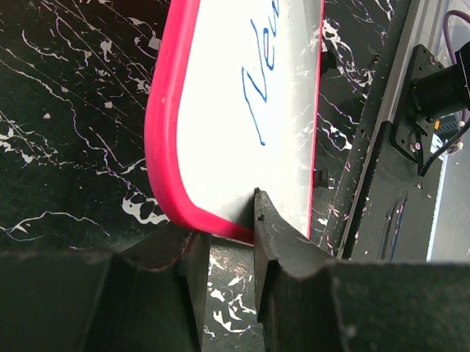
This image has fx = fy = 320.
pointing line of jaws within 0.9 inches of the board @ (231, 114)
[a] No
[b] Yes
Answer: a
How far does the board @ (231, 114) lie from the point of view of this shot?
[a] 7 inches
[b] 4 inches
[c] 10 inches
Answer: b
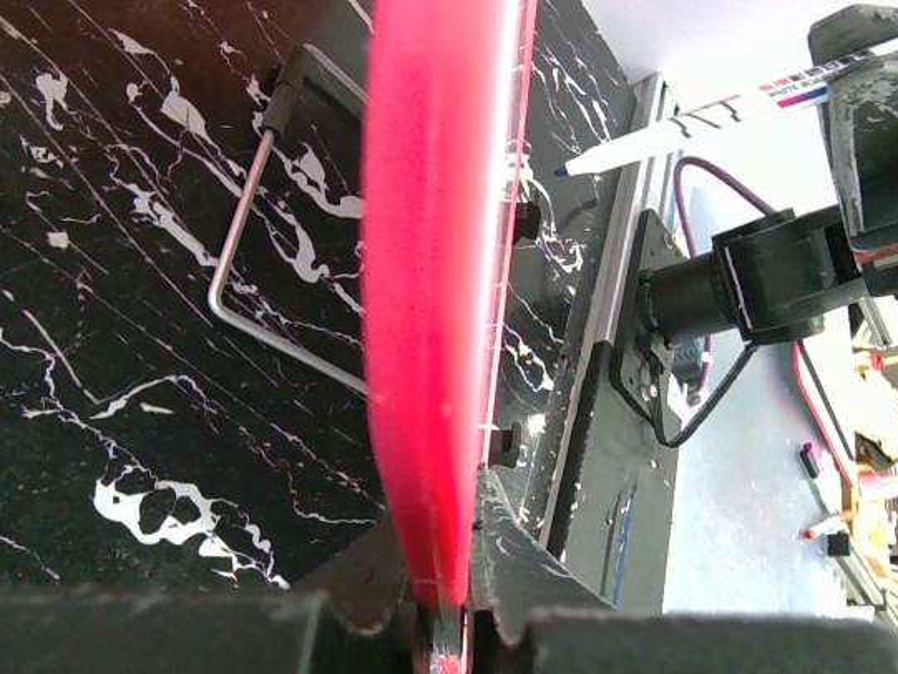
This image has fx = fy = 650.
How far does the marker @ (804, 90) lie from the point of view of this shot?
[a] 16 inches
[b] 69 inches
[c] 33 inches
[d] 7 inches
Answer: d
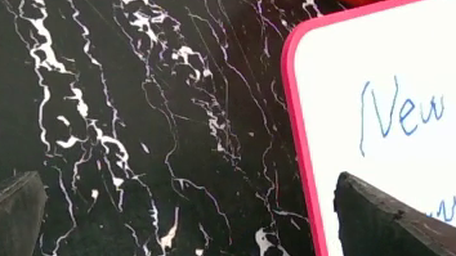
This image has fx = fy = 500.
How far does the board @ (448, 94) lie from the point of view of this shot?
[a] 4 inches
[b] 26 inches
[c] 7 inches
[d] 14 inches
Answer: d
